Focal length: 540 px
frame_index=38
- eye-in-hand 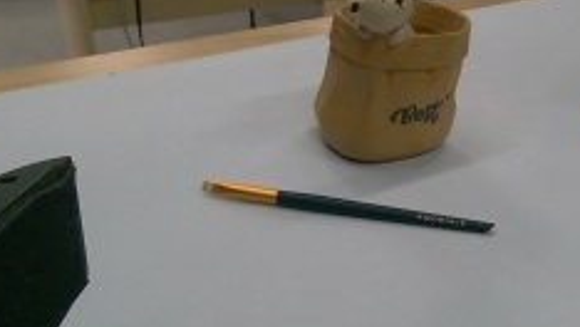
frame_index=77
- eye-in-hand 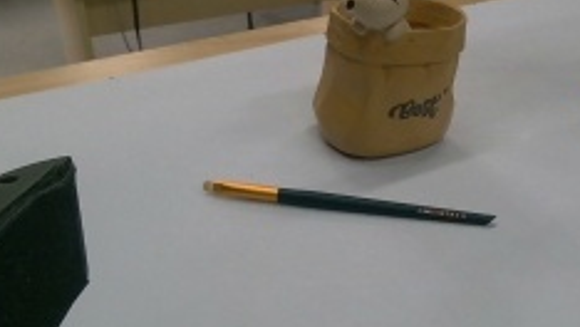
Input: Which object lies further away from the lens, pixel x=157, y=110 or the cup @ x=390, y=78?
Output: Pixel x=157, y=110 is further away.
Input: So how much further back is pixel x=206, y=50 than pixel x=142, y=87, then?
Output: 12.0 centimetres farther.
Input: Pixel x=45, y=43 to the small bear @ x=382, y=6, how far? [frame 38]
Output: approx 252.1 centimetres
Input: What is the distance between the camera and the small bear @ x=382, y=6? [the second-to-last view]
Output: About 26.3 centimetres.
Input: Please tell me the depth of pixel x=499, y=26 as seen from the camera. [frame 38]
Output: Approximately 54.4 centimetres.
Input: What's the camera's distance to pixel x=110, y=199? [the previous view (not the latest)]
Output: Roughly 28.3 centimetres.
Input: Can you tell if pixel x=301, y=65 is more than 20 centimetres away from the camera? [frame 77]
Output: Yes.
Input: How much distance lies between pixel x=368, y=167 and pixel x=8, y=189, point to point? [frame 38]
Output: I'd say 25.3 centimetres.
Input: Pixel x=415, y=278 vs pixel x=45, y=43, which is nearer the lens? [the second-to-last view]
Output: I'd say pixel x=415, y=278.
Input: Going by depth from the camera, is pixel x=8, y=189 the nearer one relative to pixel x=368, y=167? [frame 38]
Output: Yes.
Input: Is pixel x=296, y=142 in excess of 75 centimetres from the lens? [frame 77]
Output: No.
